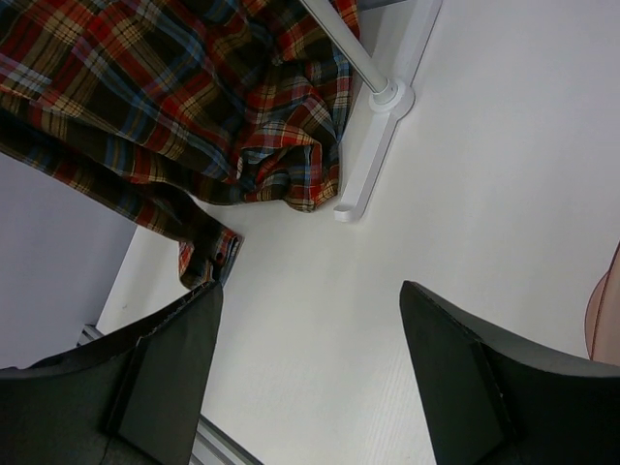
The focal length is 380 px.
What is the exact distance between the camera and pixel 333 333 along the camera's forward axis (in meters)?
0.476

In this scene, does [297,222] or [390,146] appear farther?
[297,222]

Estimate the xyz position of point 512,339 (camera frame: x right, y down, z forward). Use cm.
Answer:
(4.6, 2.4, 8.7)

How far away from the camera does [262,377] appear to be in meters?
0.517

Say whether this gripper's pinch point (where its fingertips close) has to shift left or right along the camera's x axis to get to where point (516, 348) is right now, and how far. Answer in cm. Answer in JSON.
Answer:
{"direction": "right", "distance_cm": 4.5}

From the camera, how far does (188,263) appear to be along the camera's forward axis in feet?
2.025

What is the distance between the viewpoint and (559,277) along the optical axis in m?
0.357

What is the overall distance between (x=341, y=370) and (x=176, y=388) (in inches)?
14.90

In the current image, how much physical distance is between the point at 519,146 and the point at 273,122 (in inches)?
12.94

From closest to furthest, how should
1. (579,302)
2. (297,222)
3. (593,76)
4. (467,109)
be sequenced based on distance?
(579,302) < (593,76) < (467,109) < (297,222)

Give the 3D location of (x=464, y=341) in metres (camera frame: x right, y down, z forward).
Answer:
(0.034, 0.024, 0.086)

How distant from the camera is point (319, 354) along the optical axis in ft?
1.571

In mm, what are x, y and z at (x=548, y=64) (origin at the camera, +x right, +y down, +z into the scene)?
(268, -197, 428)

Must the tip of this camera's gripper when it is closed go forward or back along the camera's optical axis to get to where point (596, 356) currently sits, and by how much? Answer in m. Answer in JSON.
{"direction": "forward", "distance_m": 0.088}

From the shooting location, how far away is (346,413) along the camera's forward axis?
43.4 cm

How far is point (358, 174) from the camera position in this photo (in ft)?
1.671

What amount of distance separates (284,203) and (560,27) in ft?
1.368

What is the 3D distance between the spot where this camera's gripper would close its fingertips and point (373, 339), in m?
0.319

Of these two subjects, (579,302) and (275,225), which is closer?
(579,302)

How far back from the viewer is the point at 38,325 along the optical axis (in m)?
0.775

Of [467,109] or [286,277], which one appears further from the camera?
[286,277]

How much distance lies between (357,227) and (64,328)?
0.707m

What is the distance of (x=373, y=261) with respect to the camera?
476 millimetres

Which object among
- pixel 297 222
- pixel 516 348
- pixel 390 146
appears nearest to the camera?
pixel 516 348

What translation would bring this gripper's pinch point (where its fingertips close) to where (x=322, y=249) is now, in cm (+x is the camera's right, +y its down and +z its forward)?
(1.3, -0.2, 37.9)

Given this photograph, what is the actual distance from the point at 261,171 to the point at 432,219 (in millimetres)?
272

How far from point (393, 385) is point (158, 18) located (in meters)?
0.491
